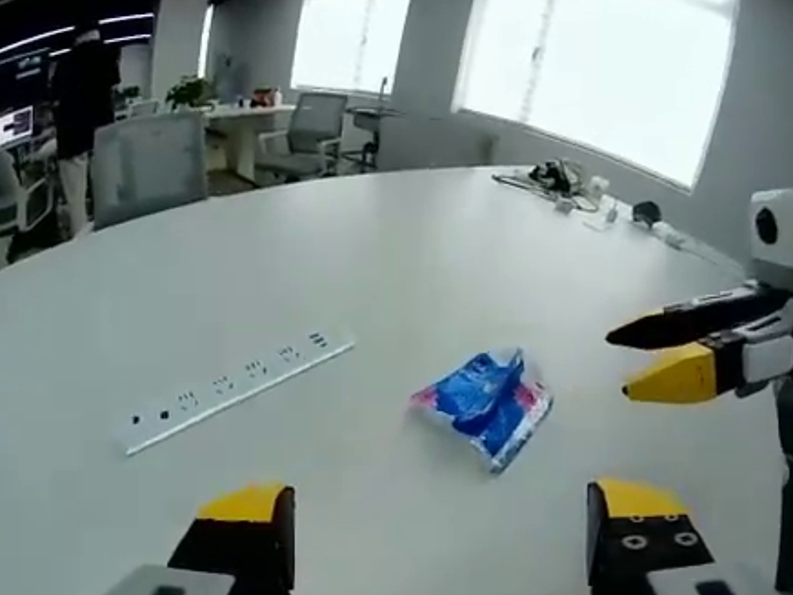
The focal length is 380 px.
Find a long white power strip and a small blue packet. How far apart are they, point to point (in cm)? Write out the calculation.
Long white power strip: at (180, 410), depth ≈ 30.1 cm
Small blue packet: at (495, 401), depth ≈ 37.0 cm
Difference across the image ≈ 30.5 cm
Depth difference = 37.0 - 30.1 = 6.9 cm
Distance = √(difference across the image² + depth difference²) = √(30.5² + 6.9²) = 31.3 cm
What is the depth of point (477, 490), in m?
0.307
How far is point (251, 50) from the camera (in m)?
3.784
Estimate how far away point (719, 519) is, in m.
0.293
